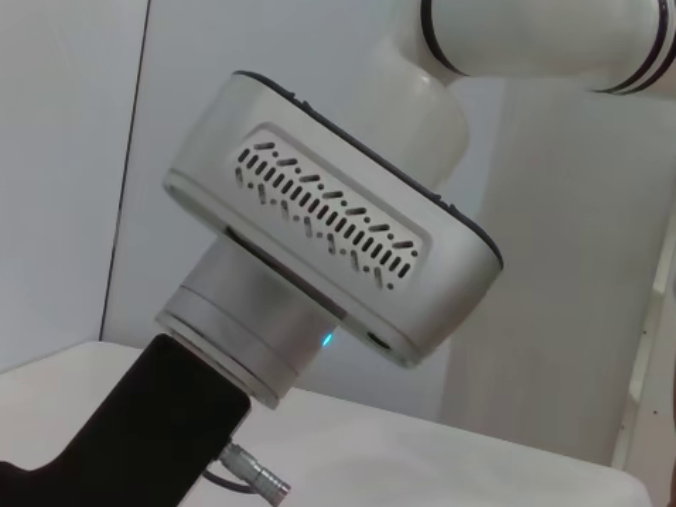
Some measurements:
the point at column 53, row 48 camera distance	737 mm
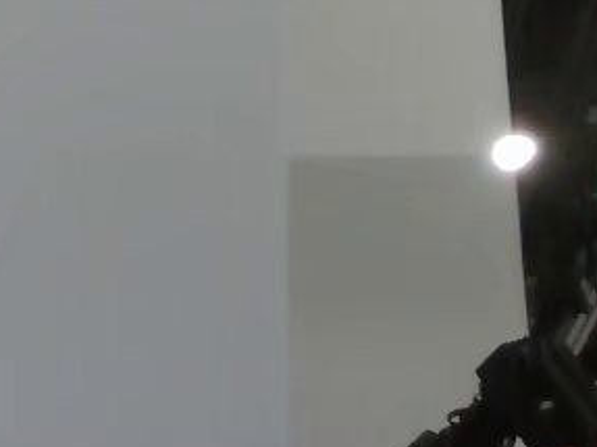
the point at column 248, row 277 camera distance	910 mm
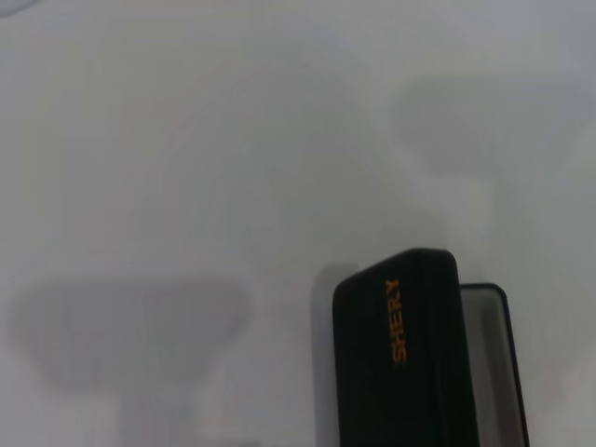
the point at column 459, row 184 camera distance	297 mm
